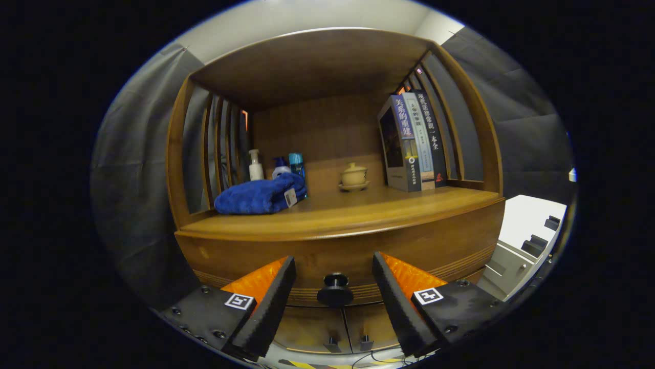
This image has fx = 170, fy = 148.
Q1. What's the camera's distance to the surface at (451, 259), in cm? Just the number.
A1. 17.3

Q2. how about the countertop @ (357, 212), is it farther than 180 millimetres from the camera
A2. yes

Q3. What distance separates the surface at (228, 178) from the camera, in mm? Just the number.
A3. 429

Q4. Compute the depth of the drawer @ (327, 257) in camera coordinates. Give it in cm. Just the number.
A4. 17.7

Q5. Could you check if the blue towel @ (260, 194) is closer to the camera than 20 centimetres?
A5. no

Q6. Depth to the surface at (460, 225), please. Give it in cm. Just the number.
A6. 17.0

